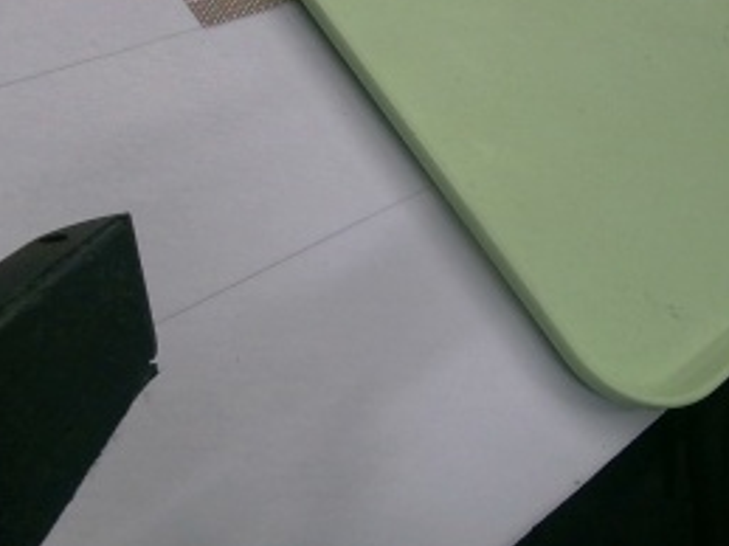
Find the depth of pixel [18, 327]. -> Roughly 6.6 centimetres from the viewpoint.
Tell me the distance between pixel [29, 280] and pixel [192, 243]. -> Best guess: 11.8 centimetres.
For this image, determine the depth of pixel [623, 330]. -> It's about 20.0 centimetres away.
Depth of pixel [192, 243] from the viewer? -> Maybe 18.7 centimetres.
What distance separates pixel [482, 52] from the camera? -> Approximately 24.2 centimetres.
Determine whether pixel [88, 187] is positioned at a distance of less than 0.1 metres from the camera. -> no
